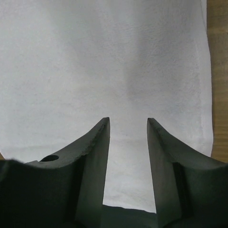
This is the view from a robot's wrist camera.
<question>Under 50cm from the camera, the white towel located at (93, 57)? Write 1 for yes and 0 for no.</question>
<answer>1</answer>
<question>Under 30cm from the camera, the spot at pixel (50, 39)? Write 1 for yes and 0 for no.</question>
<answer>1</answer>
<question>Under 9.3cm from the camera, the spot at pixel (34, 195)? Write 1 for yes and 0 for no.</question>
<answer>1</answer>
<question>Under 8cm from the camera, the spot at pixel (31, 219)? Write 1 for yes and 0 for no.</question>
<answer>1</answer>
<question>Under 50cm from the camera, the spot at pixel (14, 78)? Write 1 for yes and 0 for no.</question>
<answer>1</answer>
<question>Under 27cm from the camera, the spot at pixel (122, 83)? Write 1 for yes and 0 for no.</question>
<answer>1</answer>
